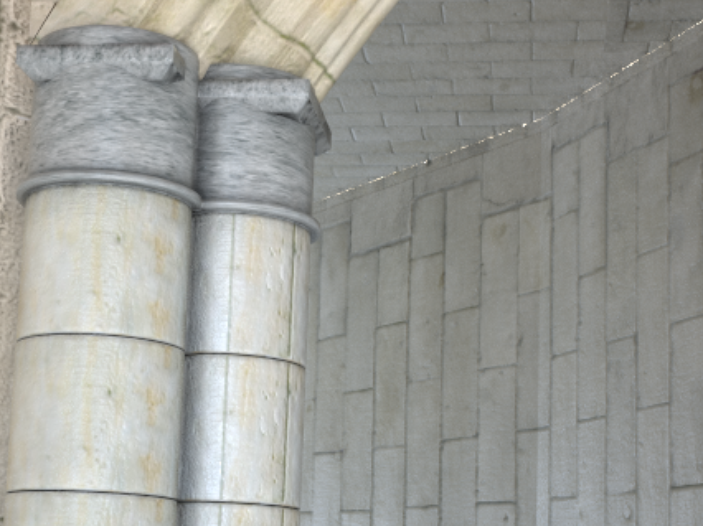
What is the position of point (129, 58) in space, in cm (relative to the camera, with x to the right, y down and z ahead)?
(-34, -31, 224)

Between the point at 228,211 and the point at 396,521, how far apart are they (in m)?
5.66

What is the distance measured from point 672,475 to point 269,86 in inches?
156

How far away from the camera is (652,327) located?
6.17 meters

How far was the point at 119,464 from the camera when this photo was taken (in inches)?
83.4

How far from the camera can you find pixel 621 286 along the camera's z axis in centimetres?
645

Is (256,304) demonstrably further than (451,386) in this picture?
No

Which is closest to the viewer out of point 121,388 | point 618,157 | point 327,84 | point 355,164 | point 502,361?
point 121,388

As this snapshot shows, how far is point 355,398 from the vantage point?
8.28 meters

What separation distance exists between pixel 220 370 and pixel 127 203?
30 cm

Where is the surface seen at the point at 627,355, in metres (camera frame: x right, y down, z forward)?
(1.20, 0.40, 6.32)

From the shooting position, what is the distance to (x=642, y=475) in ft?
20.0

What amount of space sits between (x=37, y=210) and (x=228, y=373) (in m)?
0.38

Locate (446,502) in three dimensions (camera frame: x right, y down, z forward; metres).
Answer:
(0.49, 1.23, 7.47)

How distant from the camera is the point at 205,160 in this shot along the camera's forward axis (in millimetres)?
2366

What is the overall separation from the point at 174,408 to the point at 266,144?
0.46 metres

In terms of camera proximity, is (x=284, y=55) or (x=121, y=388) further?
(x=284, y=55)

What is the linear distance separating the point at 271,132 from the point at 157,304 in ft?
1.19

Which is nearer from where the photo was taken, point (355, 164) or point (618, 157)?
point (618, 157)

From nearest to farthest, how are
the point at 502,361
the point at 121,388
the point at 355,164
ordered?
the point at 121,388, the point at 502,361, the point at 355,164

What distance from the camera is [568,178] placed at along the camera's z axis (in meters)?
7.02

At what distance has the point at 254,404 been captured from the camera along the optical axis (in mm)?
2275

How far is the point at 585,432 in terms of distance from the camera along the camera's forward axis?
259 inches
